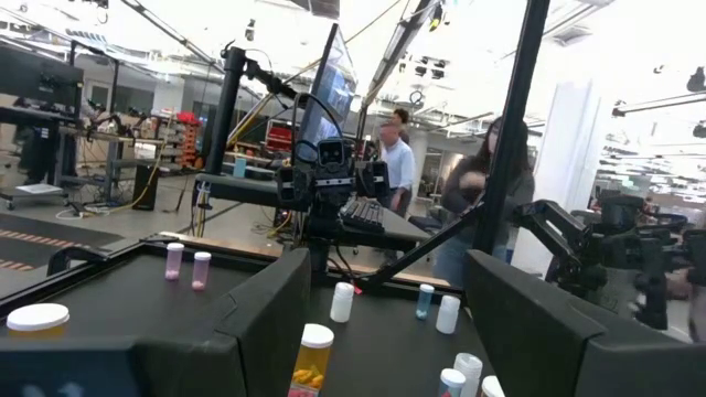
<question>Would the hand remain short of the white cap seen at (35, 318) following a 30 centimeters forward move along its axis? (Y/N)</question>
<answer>N</answer>
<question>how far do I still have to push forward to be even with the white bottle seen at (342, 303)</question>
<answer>about 0.336 meters</answer>
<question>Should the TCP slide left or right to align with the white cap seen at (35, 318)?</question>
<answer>left</answer>
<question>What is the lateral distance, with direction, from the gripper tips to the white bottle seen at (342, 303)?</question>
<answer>0.031 meters to the left</answer>
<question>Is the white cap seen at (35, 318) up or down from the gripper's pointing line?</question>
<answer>down</answer>
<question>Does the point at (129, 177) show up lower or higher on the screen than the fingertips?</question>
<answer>higher</answer>
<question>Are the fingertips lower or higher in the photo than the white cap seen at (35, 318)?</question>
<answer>higher</answer>
